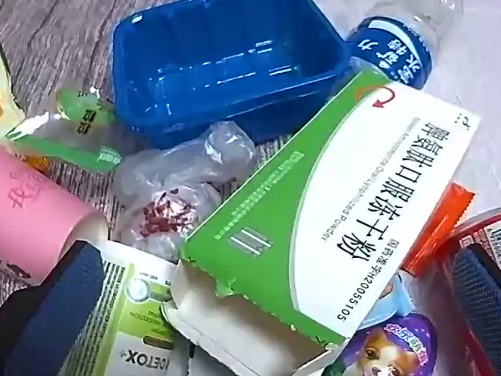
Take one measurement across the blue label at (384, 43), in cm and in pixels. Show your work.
Actual size ≈ 5.7 cm
Endpoints: (357, 27), (430, 70)
Size in the image = √((430 - 357)² + (70 - 27)²) = 85 px
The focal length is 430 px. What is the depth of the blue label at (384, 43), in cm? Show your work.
Depth = focal length × actual size / size in the image = 430 × 5.7 / 85 = 28.8 cm
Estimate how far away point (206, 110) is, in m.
0.234
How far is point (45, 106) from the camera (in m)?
0.246
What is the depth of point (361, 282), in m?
0.136
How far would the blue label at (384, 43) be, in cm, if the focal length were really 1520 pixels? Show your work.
Depth = focal length × actual size / size in the image = 1520 × 5.7 / 85 = 101.9 cm
